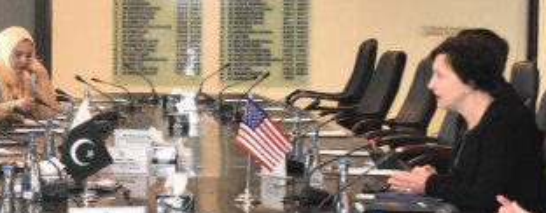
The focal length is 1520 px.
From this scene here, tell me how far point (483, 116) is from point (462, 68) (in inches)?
6.5

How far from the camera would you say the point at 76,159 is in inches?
174

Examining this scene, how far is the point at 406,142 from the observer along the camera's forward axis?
25.3ft

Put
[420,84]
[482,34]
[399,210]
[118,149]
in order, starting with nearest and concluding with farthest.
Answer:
[399,210] < [118,149] < [482,34] < [420,84]

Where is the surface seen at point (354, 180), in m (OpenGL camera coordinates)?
(0.26, -0.24, -4.86)

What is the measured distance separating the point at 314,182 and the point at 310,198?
25cm

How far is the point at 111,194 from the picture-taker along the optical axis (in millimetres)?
4662

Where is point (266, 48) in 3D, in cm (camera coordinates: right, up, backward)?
(-5, 50, -1287)

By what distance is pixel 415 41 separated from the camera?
42.1 ft

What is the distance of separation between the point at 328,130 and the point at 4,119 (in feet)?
5.40

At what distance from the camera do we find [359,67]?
1064cm

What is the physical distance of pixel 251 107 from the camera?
577 cm

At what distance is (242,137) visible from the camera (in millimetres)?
4871

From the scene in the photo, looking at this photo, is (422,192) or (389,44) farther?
(389,44)

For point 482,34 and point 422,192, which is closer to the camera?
point 422,192

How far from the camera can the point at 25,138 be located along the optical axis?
671 cm

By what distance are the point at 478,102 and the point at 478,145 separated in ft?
0.59

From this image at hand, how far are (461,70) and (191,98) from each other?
4510 millimetres

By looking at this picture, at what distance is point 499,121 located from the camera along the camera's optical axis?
15.8 ft

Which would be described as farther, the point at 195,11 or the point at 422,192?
the point at 195,11

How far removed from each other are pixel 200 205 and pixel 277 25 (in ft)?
27.9

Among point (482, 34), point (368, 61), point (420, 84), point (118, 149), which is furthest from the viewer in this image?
point (368, 61)

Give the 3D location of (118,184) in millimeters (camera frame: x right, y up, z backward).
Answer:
(-492, -248, -4807)
